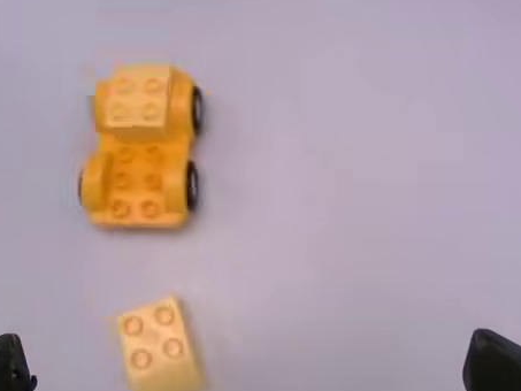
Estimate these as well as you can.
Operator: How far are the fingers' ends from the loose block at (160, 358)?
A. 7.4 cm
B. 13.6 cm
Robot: B
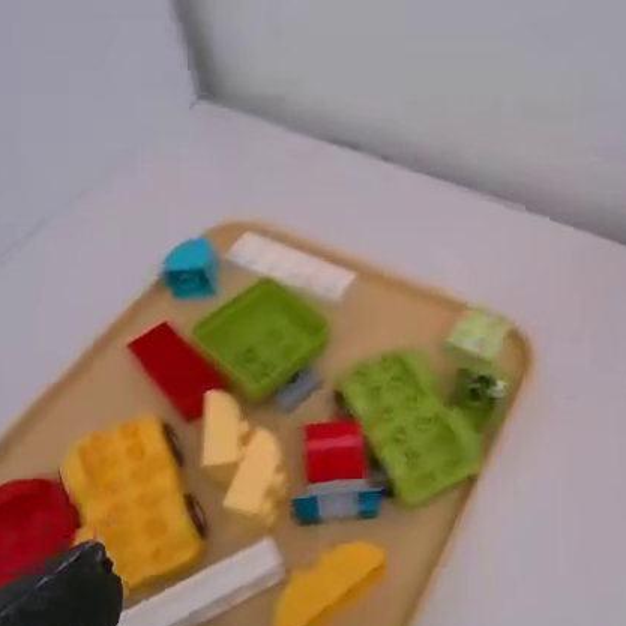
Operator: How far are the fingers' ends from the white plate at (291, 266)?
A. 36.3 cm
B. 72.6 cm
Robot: A
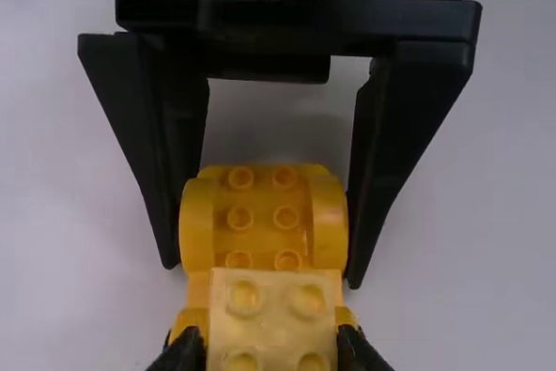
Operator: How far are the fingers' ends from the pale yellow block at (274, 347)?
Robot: 0.8 cm
